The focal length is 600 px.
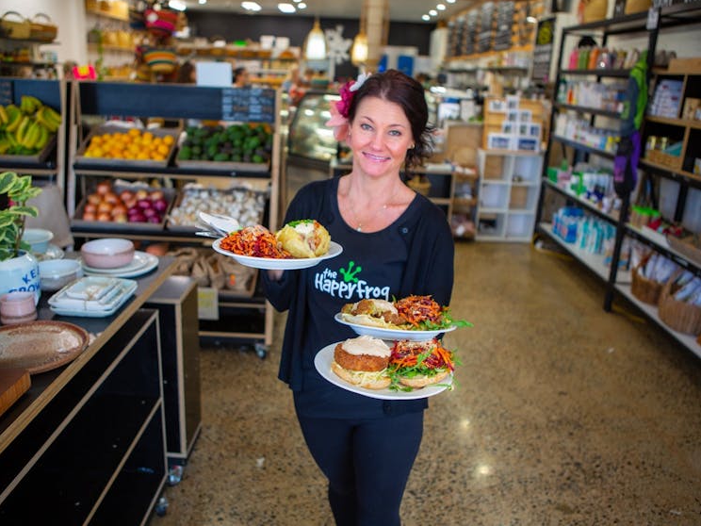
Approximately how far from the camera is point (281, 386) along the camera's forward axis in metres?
3.73

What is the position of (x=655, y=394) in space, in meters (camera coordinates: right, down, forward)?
(1.93, 0.83, 3.82)

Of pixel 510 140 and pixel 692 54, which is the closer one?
pixel 692 54

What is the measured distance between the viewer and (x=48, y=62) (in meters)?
8.42

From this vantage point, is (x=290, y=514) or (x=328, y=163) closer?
(x=290, y=514)

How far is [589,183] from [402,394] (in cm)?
527

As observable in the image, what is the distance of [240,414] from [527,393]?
177 centimetres

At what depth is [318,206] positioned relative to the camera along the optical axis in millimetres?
1955

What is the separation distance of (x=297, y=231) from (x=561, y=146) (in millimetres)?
6837

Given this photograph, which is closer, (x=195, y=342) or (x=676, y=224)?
(x=195, y=342)

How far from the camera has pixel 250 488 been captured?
2813mm

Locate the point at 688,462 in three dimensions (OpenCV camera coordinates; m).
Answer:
(1.76, 1.04, 3.14)

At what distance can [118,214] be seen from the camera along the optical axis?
3924mm

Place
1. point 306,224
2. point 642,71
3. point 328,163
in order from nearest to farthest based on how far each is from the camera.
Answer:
1. point 306,224
2. point 642,71
3. point 328,163

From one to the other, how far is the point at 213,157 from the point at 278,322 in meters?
1.41

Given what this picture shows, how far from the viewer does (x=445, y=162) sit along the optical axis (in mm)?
7457

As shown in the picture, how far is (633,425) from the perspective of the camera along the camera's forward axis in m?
3.46

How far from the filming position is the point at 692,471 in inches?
121

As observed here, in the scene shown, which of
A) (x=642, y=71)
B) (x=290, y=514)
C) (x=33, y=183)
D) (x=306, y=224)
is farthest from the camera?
(x=642, y=71)

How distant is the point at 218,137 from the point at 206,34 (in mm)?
17148

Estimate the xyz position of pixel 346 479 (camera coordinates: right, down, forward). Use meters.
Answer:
(-0.01, 0.70, 1.95)

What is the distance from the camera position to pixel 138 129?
4.23 m

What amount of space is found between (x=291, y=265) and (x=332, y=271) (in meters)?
0.36
